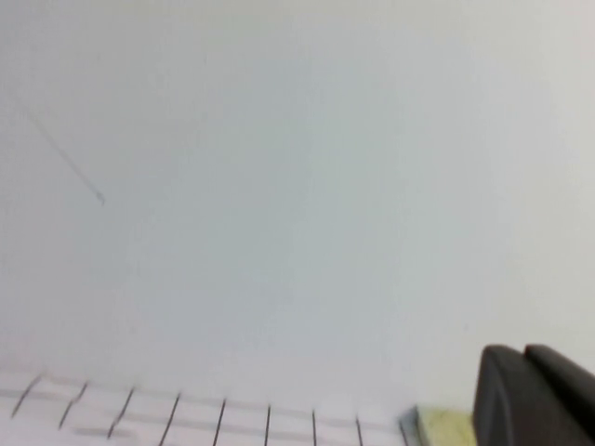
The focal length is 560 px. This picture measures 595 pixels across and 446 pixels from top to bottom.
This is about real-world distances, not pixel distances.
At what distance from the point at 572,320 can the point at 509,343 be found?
0.068 metres

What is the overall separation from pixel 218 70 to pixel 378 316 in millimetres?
287

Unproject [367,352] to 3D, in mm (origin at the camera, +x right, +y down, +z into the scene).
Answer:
(75, 123, 591)

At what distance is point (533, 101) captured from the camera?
0.510 meters

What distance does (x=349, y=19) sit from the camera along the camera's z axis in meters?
0.481

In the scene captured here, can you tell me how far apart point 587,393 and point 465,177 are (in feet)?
1.500

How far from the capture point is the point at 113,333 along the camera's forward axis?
57.5 cm

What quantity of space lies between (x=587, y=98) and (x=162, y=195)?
397 mm

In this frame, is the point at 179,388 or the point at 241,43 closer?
the point at 241,43

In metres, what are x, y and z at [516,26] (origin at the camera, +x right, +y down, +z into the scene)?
(0.190, -0.180, 0.489)

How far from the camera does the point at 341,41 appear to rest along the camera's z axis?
486mm

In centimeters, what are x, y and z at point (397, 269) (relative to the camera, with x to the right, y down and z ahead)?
(10.2, 3.5, 56.2)

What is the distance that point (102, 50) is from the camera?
1.586 ft

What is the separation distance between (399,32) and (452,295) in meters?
0.260

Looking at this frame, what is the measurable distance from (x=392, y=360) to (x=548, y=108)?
288 mm

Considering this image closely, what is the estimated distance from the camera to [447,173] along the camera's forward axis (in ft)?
1.734

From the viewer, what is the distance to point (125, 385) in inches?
23.01

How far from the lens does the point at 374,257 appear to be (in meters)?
0.557

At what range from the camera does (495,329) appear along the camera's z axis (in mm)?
586
